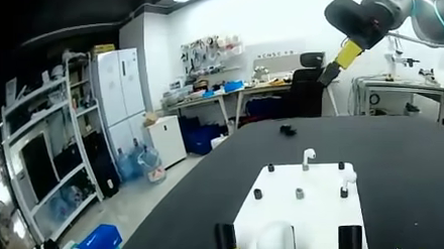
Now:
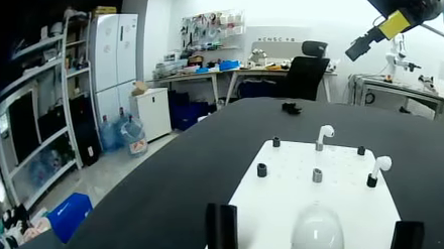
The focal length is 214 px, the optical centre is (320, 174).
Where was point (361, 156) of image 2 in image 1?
[341, 170]
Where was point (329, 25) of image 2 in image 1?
[324, 33]
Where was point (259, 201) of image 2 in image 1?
[255, 218]
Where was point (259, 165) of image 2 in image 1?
[255, 190]
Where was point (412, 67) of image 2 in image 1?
[411, 62]
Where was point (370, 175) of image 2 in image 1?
[342, 188]
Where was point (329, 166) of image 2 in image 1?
[313, 183]
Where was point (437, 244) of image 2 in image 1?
[398, 241]
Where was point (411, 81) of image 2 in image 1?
[412, 76]
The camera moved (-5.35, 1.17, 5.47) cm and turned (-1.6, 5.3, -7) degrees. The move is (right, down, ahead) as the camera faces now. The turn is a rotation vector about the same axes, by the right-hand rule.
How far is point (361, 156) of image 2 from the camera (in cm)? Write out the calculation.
Same point in image 1: (341, 170)
Lens distortion: small
With the camera's turn undone = (341, 170) rotated by (1.6, -5.3, 7) degrees = (322, 165)
Disparity in x = 322 − 361 = -39 px
Pixels from centre = 322 − 320 = 2 px
Depth = (focal length × move right − pixels from centre × move ahead) ÷ disparity = (214 × (-5.35) − 2 × 5.47) ÷ (-39) = (-1144.9 − 10.94) ÷ (-39) = -1155.84 ÷ (-39) = 29.6 cm
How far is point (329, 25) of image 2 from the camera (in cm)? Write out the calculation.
Same point in image 1: (324, 33)
Lens distortion: too large to triangulate
Estimated depth ≈ 243.8 cm
